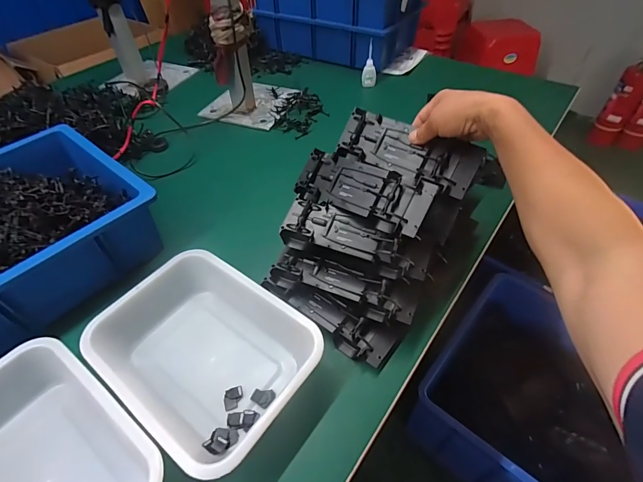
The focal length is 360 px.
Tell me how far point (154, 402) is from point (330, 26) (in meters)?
0.994

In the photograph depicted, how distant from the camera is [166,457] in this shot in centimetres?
33.1

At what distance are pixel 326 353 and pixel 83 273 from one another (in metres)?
0.343

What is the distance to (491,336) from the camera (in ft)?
3.253

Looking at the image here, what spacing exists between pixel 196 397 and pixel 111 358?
0.113m

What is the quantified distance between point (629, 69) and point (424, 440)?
2.283 meters

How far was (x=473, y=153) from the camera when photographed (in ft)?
1.545

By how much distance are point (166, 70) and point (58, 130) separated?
0.507 meters

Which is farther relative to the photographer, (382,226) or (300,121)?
(300,121)

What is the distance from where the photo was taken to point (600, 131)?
82.43 inches

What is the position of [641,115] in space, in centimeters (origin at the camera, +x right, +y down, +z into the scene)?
(173.9, -68.3, 196.9)

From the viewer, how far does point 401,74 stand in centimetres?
99.2

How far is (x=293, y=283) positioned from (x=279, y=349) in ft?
0.287

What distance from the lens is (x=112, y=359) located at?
16.92 inches

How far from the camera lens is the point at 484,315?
1.015 metres

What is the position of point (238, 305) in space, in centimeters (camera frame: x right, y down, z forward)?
(-11.3, 8.8, 48.7)

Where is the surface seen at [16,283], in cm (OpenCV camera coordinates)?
(-36.4, 5.1, 42.5)

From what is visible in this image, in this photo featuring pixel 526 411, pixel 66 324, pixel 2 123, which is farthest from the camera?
pixel 526 411

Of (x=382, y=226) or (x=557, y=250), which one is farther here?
(x=382, y=226)

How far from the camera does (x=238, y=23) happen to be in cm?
71.6

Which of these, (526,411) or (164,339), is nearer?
(164,339)

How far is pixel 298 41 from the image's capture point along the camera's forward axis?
3.505 ft

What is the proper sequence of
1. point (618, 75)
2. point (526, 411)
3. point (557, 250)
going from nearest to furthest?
point (557, 250) → point (526, 411) → point (618, 75)
